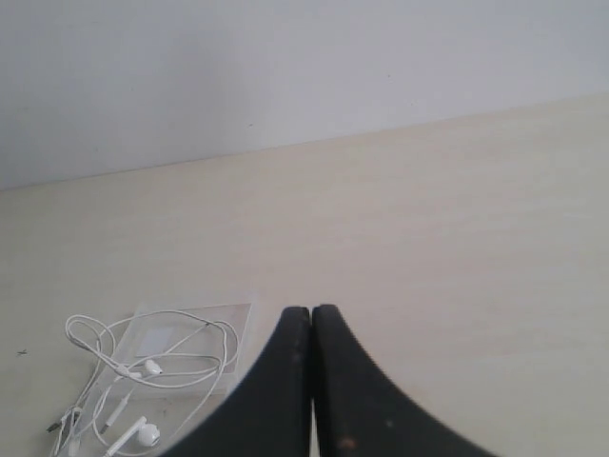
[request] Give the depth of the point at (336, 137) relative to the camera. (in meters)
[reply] 0.717 meters
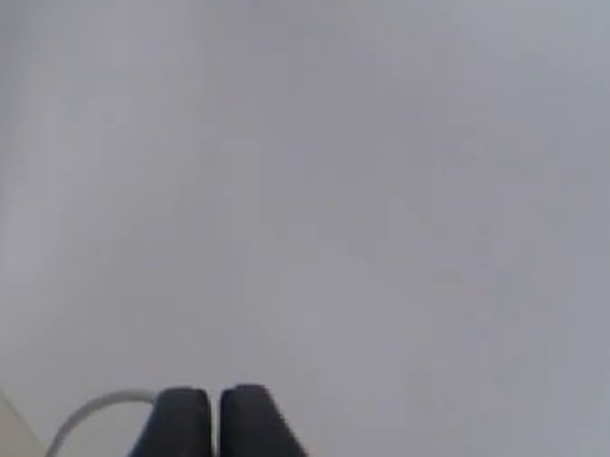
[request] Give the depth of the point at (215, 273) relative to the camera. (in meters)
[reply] 0.865 meters
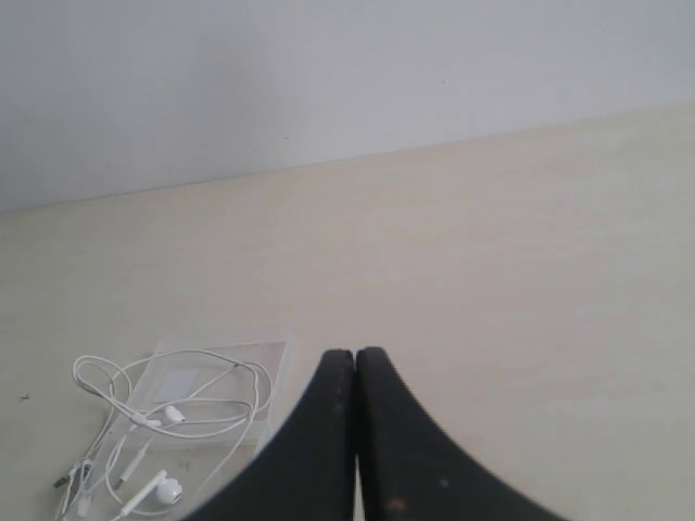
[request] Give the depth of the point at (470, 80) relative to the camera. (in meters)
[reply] 0.657 meters
